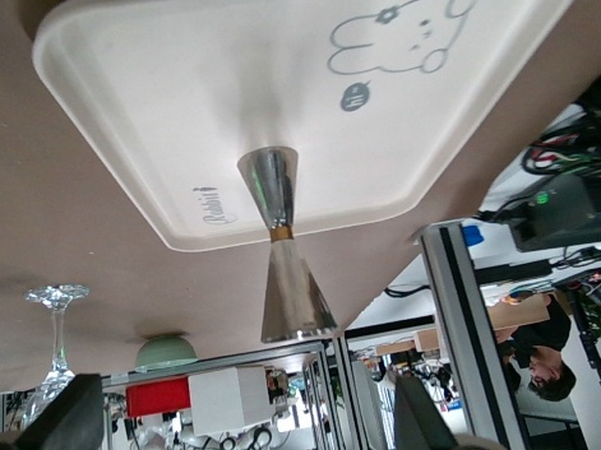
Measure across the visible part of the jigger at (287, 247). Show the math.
Actual span ≈ 11.8 cm
Edges: (273, 147), (300, 338)
Span in the image = √((300 − 273)² + (338 − 147)²) = 193 px
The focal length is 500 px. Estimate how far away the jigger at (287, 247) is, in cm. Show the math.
Depth = focal length × actual span ÷ span in the image = 500 × 11.8 ÷ 193 = 30.6 cm
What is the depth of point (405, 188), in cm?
42.5
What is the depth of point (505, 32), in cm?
23.9
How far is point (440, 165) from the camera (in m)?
0.36
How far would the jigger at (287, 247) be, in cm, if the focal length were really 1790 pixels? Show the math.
Depth = focal length × actual span ÷ span in the image = 1790 × 11.8 ÷ 193 = 109.4 cm
